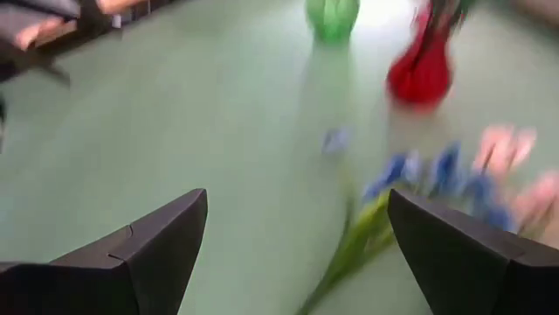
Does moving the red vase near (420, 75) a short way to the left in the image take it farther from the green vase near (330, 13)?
No
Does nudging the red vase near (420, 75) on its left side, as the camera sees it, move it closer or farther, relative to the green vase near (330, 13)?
Farther
